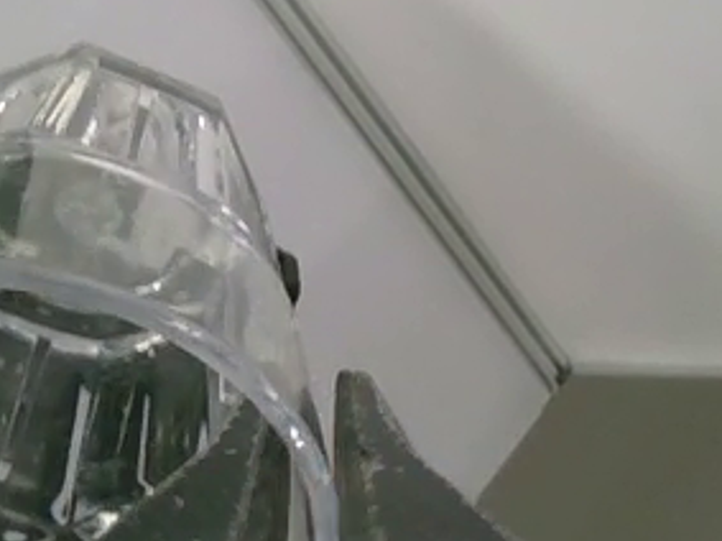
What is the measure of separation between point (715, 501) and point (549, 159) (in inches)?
12.59

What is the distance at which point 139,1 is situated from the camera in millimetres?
897

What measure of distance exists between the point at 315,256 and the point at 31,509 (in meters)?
0.80

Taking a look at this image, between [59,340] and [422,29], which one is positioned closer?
[59,340]

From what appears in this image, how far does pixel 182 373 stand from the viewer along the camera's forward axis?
195 millimetres

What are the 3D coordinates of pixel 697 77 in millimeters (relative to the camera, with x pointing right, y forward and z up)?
(245, 729, 140)

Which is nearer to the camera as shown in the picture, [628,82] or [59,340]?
[59,340]

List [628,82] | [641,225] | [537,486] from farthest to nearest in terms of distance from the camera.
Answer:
[537,486] > [641,225] > [628,82]

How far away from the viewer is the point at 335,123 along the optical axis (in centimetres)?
99.3

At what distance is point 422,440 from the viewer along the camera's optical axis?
3.362 ft

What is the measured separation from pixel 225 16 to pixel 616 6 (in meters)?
0.38

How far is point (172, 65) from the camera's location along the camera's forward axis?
35.85 inches

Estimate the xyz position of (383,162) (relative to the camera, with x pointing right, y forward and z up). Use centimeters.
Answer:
(2.3, 101.6, 11.0)

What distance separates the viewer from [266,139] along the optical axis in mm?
956

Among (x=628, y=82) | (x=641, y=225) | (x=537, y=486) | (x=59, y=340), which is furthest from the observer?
(x=537, y=486)

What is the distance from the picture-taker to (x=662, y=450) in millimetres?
872

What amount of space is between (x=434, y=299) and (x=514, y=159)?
188 millimetres

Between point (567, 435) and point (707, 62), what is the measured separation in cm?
41.0

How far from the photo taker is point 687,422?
2.896 ft

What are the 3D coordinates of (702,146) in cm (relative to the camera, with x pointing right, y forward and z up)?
(26.3, 77.2, 9.5)

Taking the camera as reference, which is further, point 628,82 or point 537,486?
point 537,486

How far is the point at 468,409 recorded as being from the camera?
1055 mm
